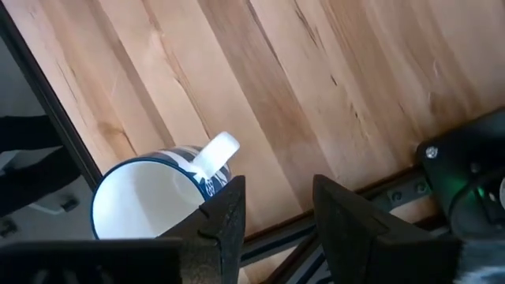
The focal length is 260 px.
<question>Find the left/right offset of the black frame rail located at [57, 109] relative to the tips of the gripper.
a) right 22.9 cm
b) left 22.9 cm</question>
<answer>b</answer>
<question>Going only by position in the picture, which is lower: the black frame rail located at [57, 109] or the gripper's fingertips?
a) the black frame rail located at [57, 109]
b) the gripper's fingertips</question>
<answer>b</answer>
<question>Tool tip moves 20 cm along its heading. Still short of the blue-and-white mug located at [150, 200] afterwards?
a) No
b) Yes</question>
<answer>a</answer>
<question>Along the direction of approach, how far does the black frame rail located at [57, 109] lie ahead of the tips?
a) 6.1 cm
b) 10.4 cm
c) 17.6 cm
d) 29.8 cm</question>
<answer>c</answer>
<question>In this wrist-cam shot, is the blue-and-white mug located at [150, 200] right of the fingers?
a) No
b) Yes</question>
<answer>a</answer>
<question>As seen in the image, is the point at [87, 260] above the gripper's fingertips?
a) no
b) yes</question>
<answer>a</answer>
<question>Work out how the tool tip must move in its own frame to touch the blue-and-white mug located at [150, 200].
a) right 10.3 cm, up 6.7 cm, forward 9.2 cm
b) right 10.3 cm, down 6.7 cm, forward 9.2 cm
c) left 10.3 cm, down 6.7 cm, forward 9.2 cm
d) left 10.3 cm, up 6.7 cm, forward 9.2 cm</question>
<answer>c</answer>
